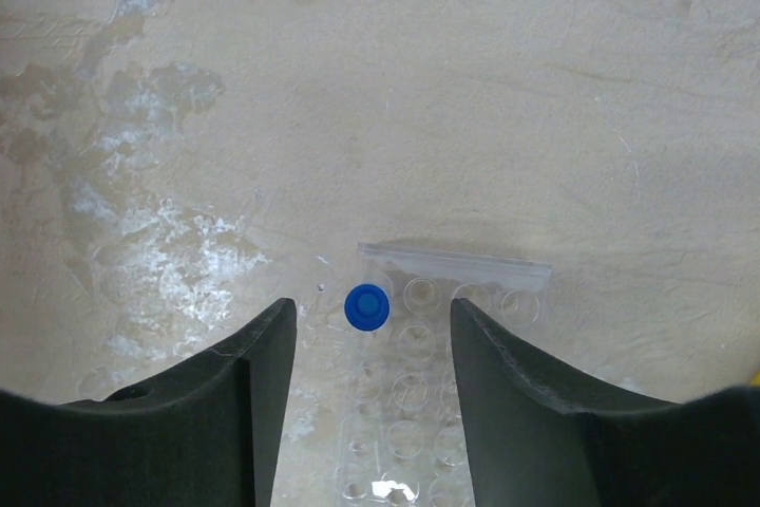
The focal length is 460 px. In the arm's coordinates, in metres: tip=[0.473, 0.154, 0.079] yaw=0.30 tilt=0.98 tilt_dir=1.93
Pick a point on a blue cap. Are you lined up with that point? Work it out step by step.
Blue cap: at (367, 308)
Spot straight below the gripper: (372, 307)
Gap right in the picture ≈ 0.001 m
Gap up in the picture ≈ 0.000 m
Picture right, in the arm's axes = (cos(yaw), sin(yaw)) = (cos(0.30), sin(0.30)) = (0.955, 0.296)
Picture up, in the arm's axes = (-sin(yaw), cos(yaw)) = (-0.296, 0.955)
Move = gap right × picture right + gap up × picture up = 0.001 × (0.955, 0.296) + 0.000 × (-0.296, 0.955) = (0.001, 0.000) m
Target = tip + move = (0.473, 0.154) + (0.001, 0.000) = (0.474, 0.154) m
Distance to move = √(0.001² + 0.000²) = 0.001 m
Lined up (within 0.02 m)? 0.001 < 0.02, so yes
